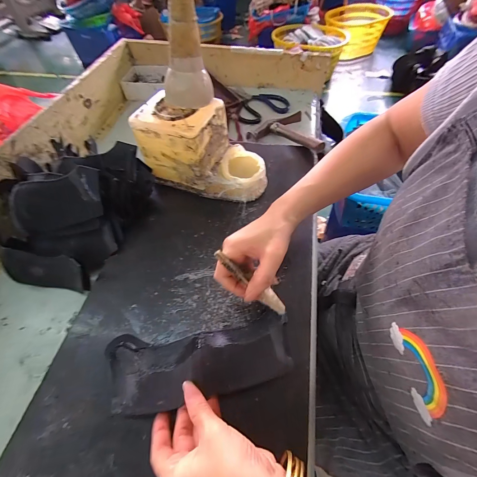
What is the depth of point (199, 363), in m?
0.27
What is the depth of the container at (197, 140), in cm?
40.9
